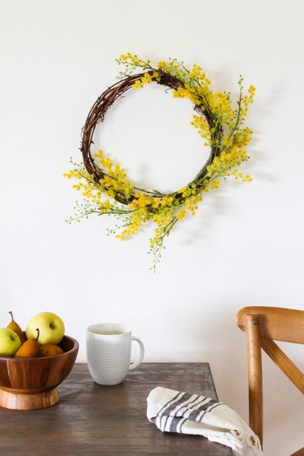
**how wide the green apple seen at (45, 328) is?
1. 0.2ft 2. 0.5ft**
1.

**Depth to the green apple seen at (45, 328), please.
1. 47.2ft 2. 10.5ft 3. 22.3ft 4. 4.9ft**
4.

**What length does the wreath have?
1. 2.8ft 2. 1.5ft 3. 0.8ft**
2.

